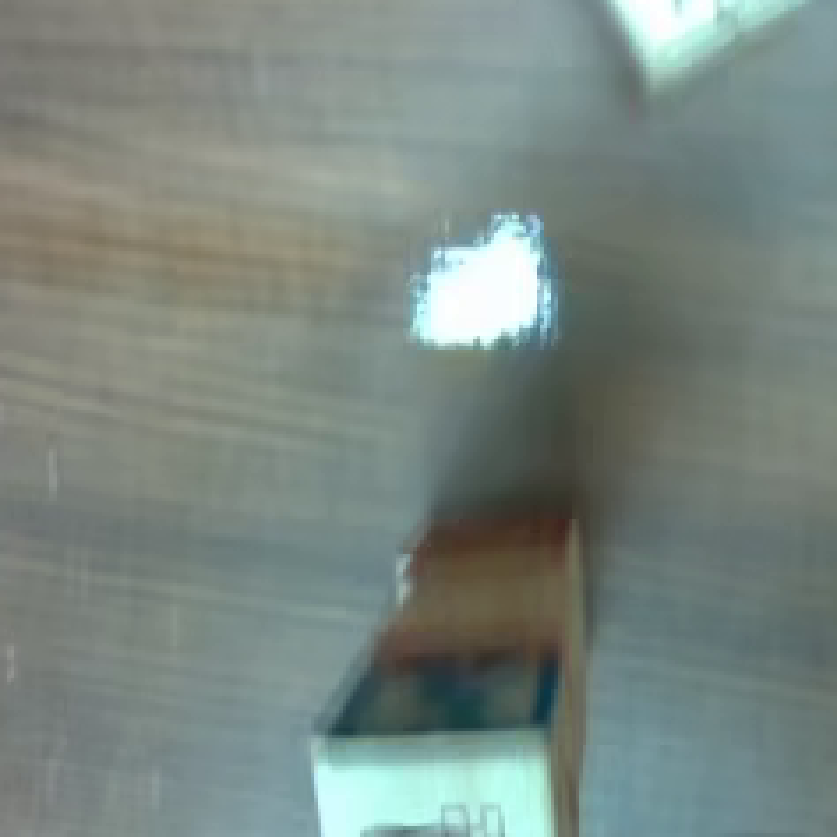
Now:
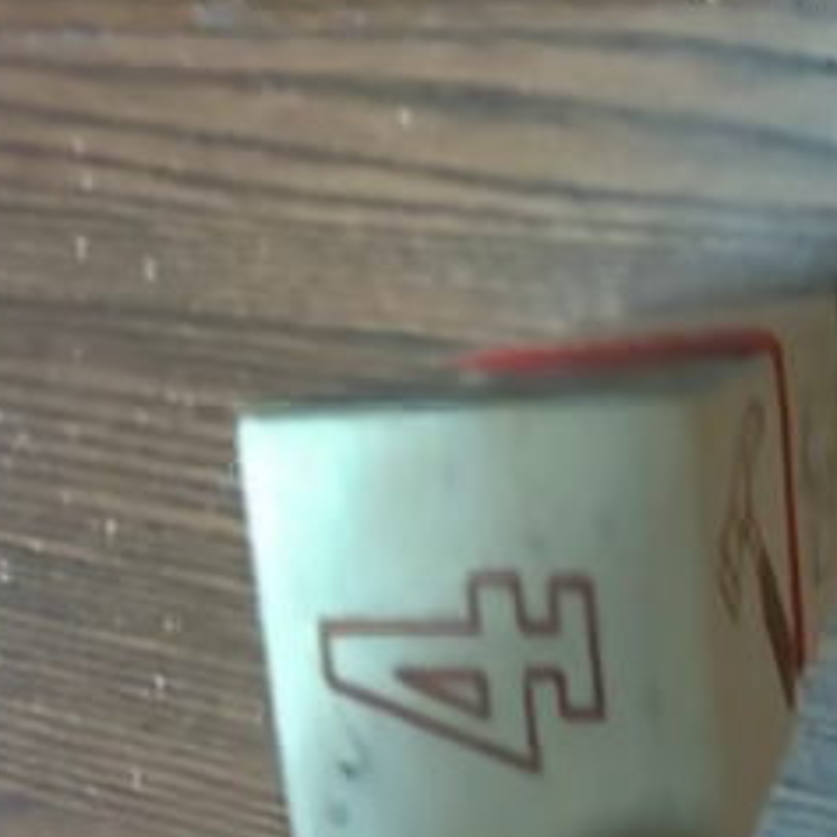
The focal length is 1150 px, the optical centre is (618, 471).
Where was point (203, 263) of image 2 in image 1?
[101, 461]
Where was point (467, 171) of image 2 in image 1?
[319, 412]
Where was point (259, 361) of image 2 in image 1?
[148, 535]
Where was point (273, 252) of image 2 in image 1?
[162, 457]
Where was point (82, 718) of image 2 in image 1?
out of view
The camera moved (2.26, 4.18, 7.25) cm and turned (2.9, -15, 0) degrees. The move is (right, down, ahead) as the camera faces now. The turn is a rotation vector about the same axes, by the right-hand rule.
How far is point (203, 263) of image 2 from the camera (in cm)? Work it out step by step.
Match in image 1: (101, 461)
Lens distortion: small
Without the rotation = (101, 461) rotated by (-2.9, 15, 0) degrees = (431, 518)
Shift in y = 518 - 263 = 255 px
Pixels from centre = 518 - 471 = 47 px
Depth = (focal length * move down - pixels from centre * move ahead) / shift = (1150 * 4.18 - 47 * 7.25) / 255 = (4807 - 340.75) / 255 = 4466.25 / 255 = 17.5 cm
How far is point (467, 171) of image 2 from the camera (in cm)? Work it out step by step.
Match in image 1: (319, 412)
Lens distortion: small
Without the rotation = (319, 412) rotated by (-2.9, 15, 0) degrees = (627, 472)
Shift in y = 472 - 171 = 301 px
Pixels from centre = 472 - 471 = 1 px
Depth = (focal length * move down - pixels from centre * move ahead) / shift = (1150 * 4.18 - 1 * 7.25) / 301 = (4807 - 7.25) / 301 = 4799.75 / 301 = 15.9 cm
